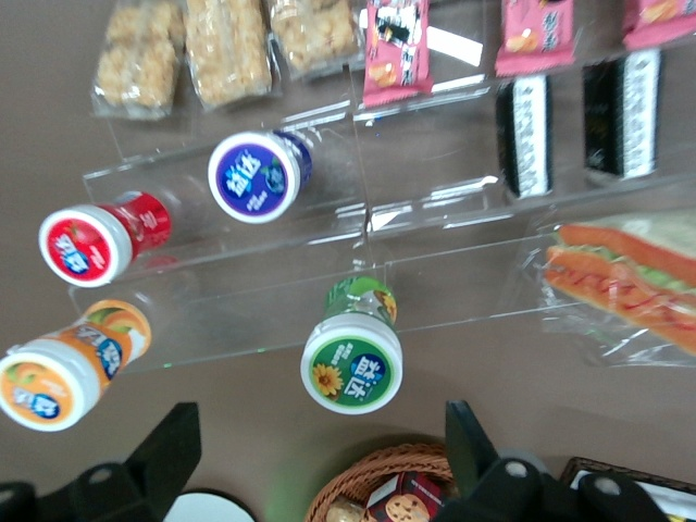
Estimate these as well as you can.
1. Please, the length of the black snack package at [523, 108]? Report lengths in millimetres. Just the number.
73
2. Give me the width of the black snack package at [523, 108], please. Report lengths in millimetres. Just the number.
33
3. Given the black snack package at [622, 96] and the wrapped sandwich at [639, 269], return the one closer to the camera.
wrapped sandwich
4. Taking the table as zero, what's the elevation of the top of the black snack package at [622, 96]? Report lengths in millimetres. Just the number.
143
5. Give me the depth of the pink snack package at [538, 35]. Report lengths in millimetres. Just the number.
311
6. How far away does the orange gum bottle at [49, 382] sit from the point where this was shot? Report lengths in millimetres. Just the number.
237
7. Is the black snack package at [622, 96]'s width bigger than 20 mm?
yep
